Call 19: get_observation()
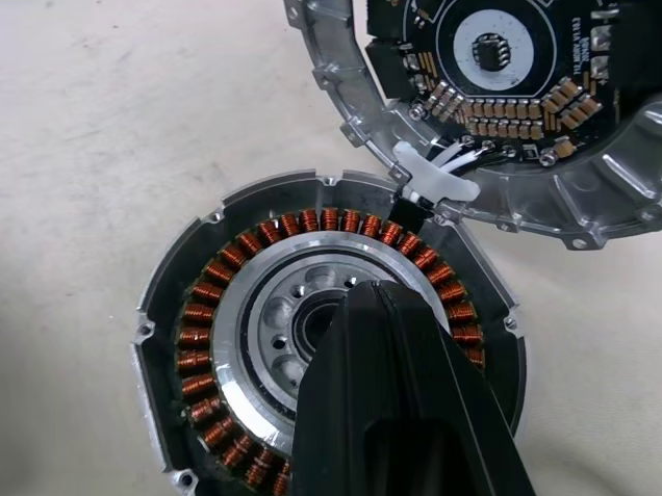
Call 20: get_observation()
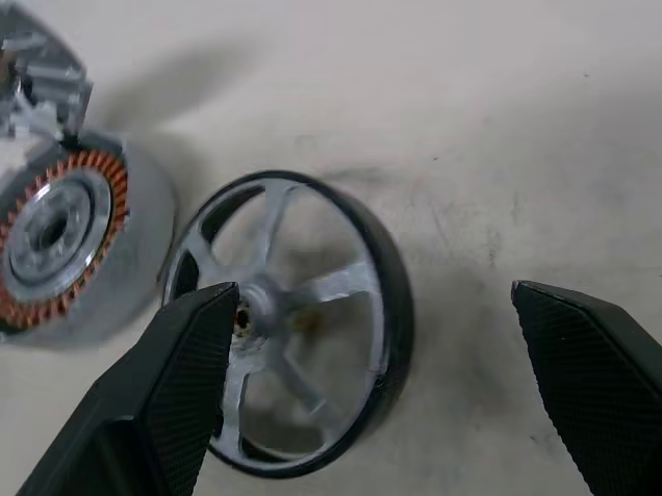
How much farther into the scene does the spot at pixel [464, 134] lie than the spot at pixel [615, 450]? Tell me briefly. Looks like 2.7 in.
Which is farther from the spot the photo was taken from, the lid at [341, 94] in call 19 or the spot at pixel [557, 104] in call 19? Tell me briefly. The farther one is the lid at [341, 94] in call 19.
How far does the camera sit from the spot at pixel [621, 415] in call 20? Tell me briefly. About 2.5 in.
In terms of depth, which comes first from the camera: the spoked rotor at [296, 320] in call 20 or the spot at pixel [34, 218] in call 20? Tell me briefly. The spoked rotor at [296, 320] in call 20 is nearer.
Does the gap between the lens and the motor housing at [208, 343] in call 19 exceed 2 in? Yep
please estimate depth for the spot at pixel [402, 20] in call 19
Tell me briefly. I'd estimate 3.5 in.
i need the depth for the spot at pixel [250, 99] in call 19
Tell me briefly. It's roughly 6.7 in from the lens.
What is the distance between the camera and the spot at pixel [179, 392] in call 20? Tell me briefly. The depth is 2.6 in.
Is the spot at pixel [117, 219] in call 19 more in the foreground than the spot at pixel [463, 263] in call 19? Nope
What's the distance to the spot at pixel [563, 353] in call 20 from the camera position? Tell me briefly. 3.1 in, roughly.
